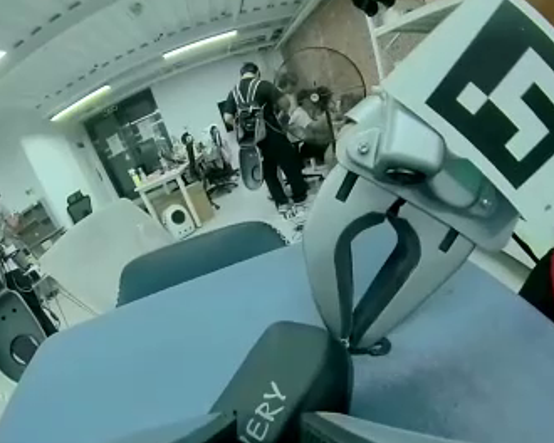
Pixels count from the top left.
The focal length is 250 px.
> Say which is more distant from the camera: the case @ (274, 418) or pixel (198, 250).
Pixel (198, 250)
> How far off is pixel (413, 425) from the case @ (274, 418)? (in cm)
9.6 centimeters
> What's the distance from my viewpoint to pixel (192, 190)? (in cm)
344.9 centimeters
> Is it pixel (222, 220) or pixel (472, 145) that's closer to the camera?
Pixel (472, 145)
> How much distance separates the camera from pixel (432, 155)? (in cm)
9.4 centimeters
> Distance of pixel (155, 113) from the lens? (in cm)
482.3 centimeters
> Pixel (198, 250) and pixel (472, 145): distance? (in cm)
37.8 centimeters
